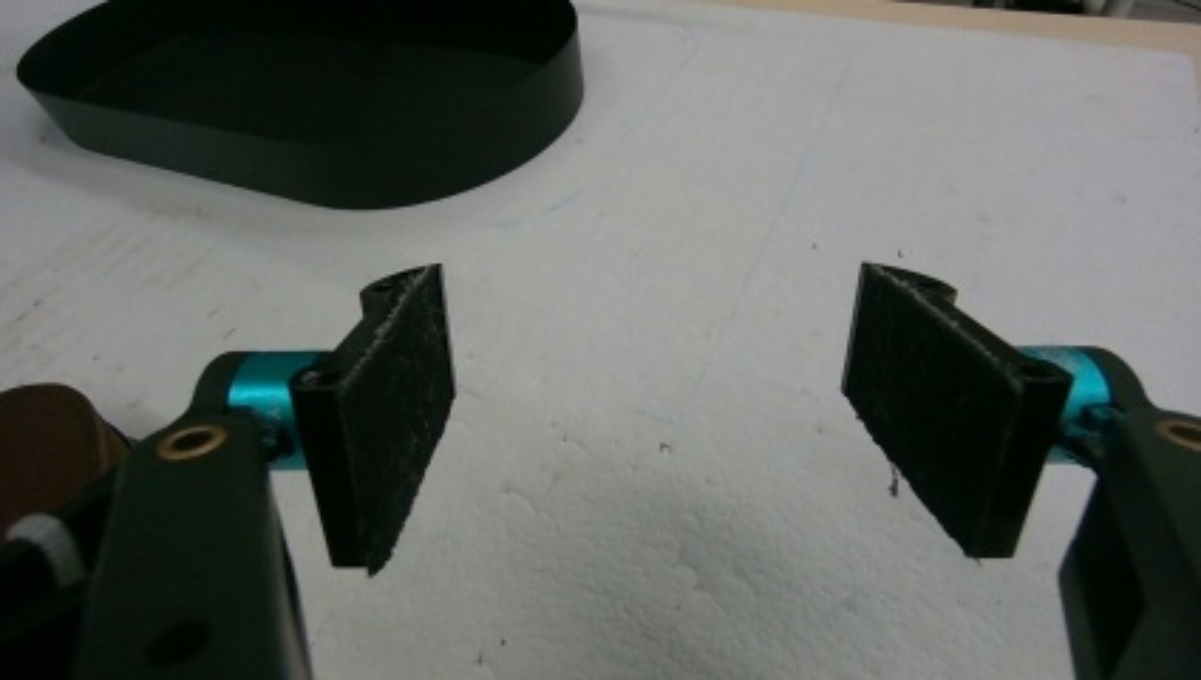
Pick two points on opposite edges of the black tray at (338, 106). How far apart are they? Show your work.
Actual span ≈ 24.4 cm
Edge pixels: (41, 103), (579, 103)
Span in the image = 579 − 41 = 538 px
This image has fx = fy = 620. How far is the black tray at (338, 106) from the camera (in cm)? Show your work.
Depth = focal length × actual span / span in the image = 620 × 24.4 / 538 = 28.1 cm
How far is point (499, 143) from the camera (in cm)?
23.3
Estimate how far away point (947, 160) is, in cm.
22.0
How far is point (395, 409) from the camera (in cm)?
8.7
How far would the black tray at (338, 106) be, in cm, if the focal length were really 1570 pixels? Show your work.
Depth = focal length × actual span / span in the image = 1570 × 24.4 / 538 = 71.2 cm
